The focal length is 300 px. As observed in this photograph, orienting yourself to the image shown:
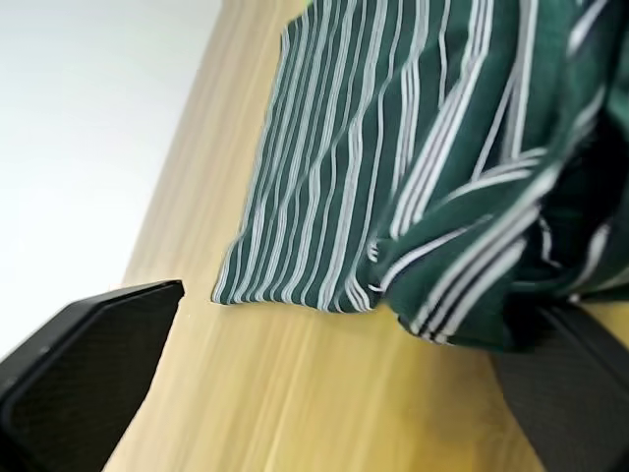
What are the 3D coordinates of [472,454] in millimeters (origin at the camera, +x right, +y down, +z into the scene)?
(50, 66, 97)

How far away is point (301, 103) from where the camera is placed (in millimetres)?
253

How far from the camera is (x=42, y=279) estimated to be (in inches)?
22.73

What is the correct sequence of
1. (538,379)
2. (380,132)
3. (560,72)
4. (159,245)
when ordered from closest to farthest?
(538,379), (560,72), (380,132), (159,245)

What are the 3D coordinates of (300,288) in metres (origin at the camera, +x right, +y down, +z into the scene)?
(-0.012, 0.021, 0.182)

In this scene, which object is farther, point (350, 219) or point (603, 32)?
point (350, 219)

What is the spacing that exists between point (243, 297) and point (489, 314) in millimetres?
192

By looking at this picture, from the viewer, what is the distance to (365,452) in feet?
0.414

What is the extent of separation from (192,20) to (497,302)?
2.786ft

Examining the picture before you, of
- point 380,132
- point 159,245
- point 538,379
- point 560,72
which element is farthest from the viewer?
point 159,245

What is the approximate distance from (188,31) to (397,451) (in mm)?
842

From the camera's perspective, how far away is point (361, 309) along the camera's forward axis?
144 mm

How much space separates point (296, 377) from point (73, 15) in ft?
2.510

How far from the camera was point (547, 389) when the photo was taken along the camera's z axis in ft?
0.192

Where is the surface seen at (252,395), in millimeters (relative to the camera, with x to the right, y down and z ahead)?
(-44, 93, 196)

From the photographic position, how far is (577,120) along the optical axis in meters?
0.066

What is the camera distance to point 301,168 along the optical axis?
0.223m

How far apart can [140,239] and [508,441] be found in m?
0.725

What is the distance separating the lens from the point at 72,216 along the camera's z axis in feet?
1.938

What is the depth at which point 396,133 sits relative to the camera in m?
0.157

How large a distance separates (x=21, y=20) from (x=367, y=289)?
76.8cm

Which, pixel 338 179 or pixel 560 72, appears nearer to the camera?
pixel 560 72

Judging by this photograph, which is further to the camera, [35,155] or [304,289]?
[35,155]
